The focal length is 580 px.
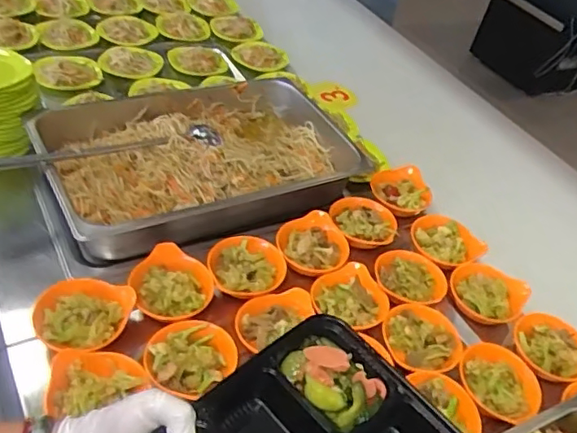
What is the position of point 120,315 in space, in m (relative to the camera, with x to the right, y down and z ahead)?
(-0.221, 0.130, 0.765)

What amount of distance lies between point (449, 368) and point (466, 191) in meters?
0.63

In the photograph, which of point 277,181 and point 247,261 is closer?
point 247,261

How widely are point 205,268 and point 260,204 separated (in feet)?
0.47

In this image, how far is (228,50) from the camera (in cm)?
132.0

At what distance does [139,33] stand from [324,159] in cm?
52.7

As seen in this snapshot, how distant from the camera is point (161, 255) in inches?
33.36

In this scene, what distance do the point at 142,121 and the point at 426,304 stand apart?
549 mm

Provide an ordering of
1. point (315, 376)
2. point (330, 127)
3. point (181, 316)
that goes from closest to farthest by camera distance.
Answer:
point (315, 376) < point (181, 316) < point (330, 127)

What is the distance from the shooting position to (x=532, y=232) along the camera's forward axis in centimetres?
125.8

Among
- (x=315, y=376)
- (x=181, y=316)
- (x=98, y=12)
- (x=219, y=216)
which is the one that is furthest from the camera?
(x=98, y=12)

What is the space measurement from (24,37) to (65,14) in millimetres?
100

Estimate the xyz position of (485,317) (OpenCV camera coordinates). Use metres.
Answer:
(0.302, 0.155, 0.889)

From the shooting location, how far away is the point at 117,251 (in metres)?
0.85

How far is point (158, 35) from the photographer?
1292mm

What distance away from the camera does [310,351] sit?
508 mm

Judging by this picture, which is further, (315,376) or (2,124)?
(2,124)

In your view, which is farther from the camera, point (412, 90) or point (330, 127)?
point (412, 90)

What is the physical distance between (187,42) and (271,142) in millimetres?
376

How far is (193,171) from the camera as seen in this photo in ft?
2.98

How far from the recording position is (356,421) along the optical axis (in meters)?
0.48

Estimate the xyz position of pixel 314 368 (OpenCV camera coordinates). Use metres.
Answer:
(0.022, 0.129, 0.493)

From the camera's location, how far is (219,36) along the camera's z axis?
4.501 feet
